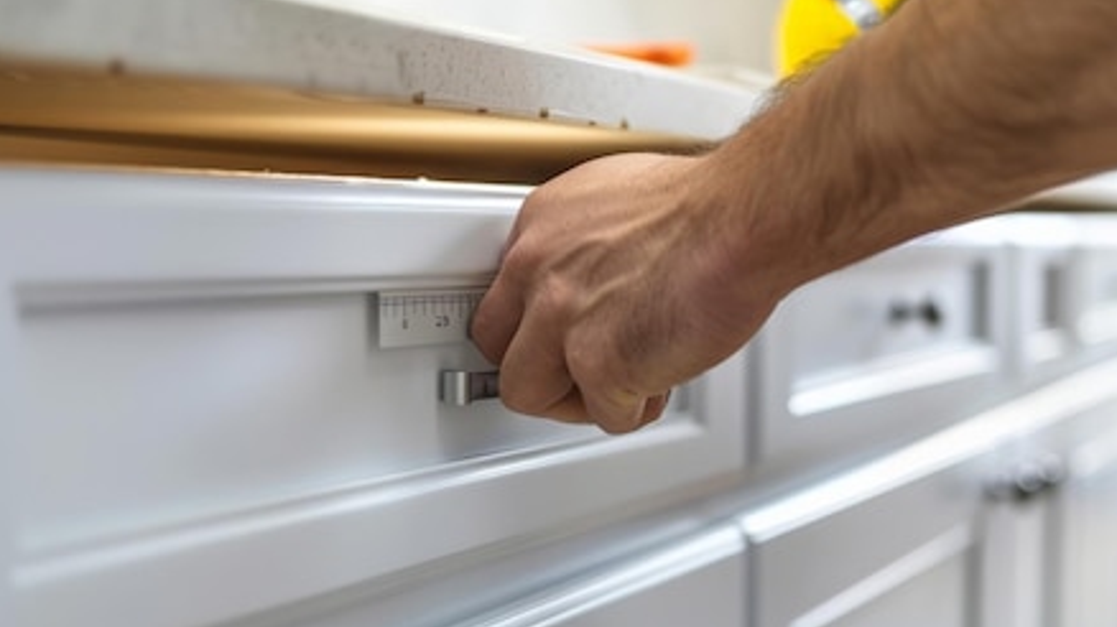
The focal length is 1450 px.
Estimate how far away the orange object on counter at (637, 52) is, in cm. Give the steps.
Endpoints: (590, 48), (694, 49)
Actual size ≈ 6.9 cm
Size in pixels = √((694 − 590)² + (49 − 48)²) = 104 px
Distance from the camera = focal length × actual size ÷ size in pixels = 1450 × 6.9 ÷ 104 = 96.2 cm
